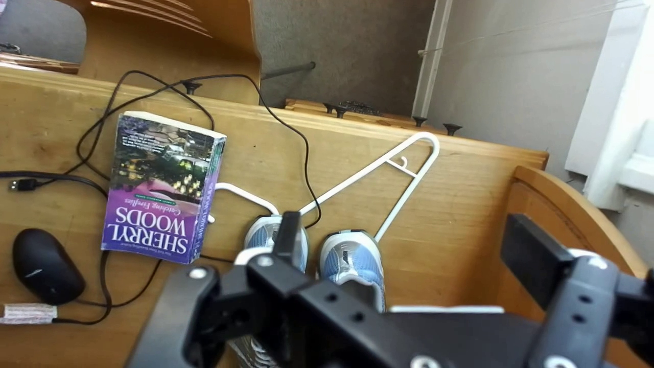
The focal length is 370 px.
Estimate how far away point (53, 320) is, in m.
0.510
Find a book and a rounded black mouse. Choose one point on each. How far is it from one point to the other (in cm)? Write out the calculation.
Book: pixel (169, 151), depth ≈ 43.5 cm
Rounded black mouse: pixel (48, 274), depth ≈ 46.8 cm
Offset in the image plane ≈ 22.3 cm
Depth offset = 46.8 - 43.5 = 3.3 cm
Total distance = √(offset in the image plane² + depth offset²) = √(22.3² + 3.3²) = 22.5 cm
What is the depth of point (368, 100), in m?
1.212
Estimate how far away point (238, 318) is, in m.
0.114
